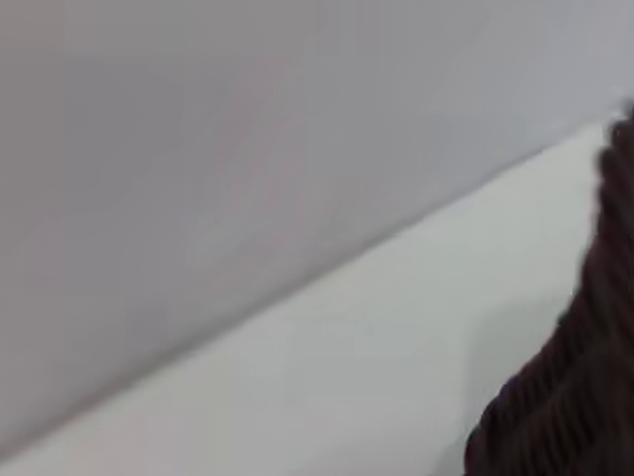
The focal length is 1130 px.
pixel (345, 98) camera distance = 0.40 metres
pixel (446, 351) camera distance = 0.41 metres
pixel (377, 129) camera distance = 0.42 metres
